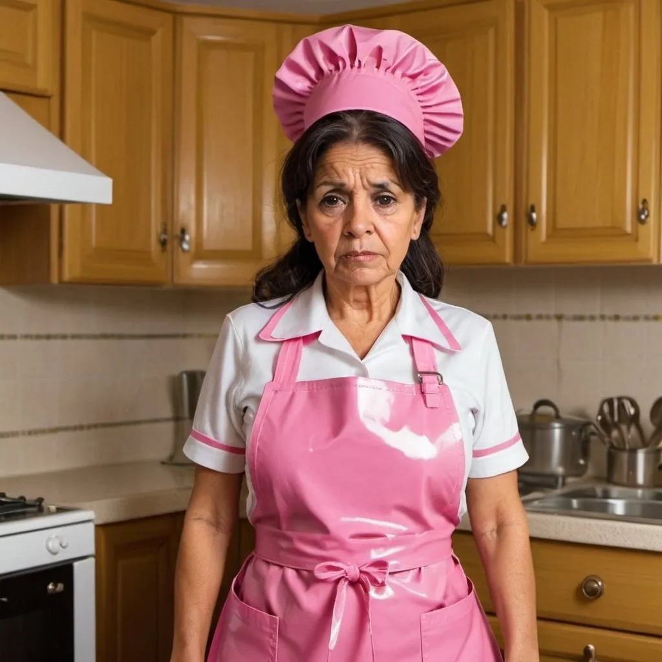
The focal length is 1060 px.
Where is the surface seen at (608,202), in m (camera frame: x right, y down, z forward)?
(0.70, -0.32, 2.67)

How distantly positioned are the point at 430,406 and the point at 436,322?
0.15 metres

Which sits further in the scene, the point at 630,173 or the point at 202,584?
the point at 630,173

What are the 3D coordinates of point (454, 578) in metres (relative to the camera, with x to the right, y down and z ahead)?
(0.18, 0.36, 1.56)

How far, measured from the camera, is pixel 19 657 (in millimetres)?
2379

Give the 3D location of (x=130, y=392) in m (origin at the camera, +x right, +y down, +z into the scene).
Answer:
(-0.63, 0.19, 3.37)

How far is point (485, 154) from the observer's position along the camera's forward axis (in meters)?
2.84

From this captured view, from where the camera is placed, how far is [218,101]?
10.1 feet

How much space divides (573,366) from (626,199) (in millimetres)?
601

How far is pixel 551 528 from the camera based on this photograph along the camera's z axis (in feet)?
7.78

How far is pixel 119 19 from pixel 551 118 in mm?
1196

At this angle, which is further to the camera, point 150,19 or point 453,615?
point 150,19

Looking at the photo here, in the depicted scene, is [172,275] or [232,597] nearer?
[232,597]

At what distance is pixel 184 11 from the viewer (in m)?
3.04

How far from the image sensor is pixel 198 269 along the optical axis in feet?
10.1

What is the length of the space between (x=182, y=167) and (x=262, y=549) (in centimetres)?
171

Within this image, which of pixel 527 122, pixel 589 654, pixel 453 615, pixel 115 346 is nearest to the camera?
pixel 453 615

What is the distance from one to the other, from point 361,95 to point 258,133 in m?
1.65

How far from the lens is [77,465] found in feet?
10.5

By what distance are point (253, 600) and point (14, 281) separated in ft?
5.43

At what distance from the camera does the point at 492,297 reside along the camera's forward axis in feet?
10.5

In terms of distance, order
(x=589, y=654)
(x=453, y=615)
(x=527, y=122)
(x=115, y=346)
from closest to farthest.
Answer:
(x=453, y=615), (x=589, y=654), (x=527, y=122), (x=115, y=346)

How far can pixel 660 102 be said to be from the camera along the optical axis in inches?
103
